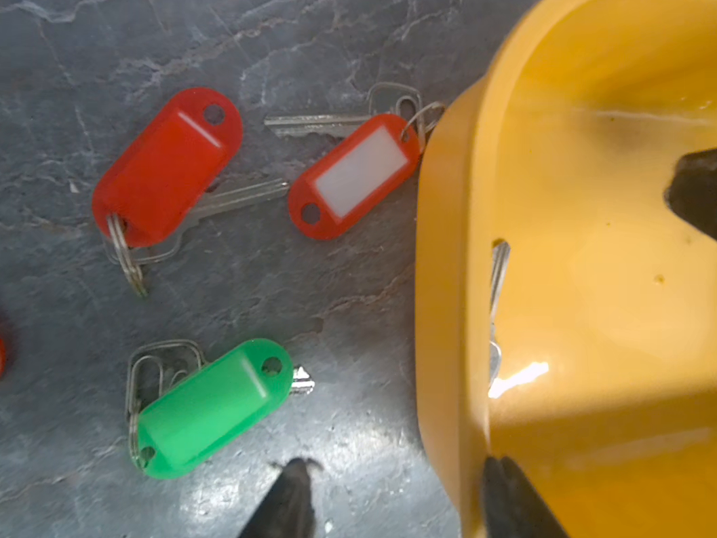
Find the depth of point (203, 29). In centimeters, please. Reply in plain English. Point (203, 29) lies at roughly 13.4 centimeters from the camera.
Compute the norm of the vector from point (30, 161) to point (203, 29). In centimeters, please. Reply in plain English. Point (30, 161) and point (203, 29) sit about 5.7 centimeters from each other.
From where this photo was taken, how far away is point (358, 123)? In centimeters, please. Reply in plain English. Looking through the camera, point (358, 123) is about 14.8 centimeters away.
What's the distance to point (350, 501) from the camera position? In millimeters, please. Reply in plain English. The depth of point (350, 501) is 164 millimeters.
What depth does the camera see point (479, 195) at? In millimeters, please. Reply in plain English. Relative to the camera, point (479, 195) sits at a depth of 92 millimeters.
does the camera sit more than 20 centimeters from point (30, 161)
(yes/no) no
